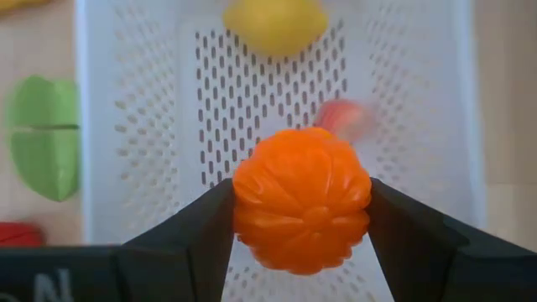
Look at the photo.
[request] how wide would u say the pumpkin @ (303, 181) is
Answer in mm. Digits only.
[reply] 45
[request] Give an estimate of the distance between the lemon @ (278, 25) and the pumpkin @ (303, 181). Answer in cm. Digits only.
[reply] 10.4
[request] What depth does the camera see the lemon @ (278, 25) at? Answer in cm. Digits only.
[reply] 15.5
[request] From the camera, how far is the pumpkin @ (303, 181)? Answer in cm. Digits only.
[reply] 9.1
